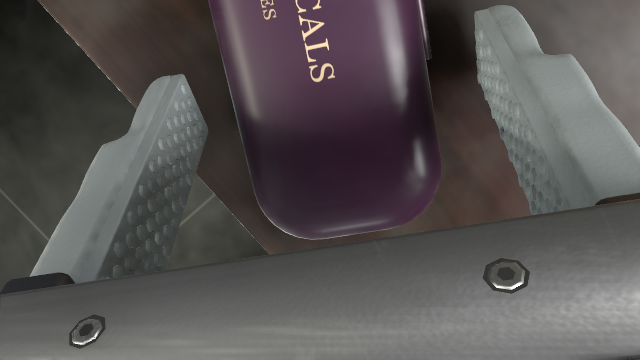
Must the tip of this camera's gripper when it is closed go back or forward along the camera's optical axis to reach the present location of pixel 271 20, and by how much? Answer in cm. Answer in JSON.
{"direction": "back", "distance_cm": 1.8}

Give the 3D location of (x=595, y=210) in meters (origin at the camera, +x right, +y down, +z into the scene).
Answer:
(0.032, 0.004, 0.063)

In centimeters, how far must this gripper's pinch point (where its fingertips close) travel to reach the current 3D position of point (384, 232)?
5.5

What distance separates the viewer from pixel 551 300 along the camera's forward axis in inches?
2.19

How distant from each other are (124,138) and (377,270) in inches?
3.36

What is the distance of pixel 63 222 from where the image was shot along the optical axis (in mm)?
108

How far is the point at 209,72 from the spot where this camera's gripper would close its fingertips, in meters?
0.04

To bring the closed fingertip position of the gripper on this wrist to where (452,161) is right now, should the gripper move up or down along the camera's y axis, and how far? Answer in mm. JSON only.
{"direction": "down", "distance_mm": 23}

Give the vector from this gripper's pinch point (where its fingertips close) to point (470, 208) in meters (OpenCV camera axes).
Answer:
(0.044, 0.038, 0.019)

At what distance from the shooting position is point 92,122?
2.157ft

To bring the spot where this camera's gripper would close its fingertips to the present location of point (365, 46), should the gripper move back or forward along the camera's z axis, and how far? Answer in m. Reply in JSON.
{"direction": "back", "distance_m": 0.019}

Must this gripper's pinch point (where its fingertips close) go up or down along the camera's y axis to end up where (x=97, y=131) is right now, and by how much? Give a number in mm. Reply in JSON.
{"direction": "up", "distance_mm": 30}

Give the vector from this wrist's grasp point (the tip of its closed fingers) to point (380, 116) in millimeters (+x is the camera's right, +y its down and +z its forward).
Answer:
(12, 13, -15)

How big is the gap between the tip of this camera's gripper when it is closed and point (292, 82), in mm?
18

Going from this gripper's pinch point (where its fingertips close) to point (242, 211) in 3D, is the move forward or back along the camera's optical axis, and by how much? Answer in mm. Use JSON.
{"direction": "forward", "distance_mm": 29}

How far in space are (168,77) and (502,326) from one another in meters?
0.12

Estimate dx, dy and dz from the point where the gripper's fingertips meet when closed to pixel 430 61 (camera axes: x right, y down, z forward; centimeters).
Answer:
(3.0, -0.6, 1.0)

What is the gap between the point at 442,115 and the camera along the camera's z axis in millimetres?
163

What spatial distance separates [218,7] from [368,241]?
8.9 centimetres

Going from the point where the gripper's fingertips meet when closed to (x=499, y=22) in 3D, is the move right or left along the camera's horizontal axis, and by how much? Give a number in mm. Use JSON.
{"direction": "right", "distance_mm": 39}
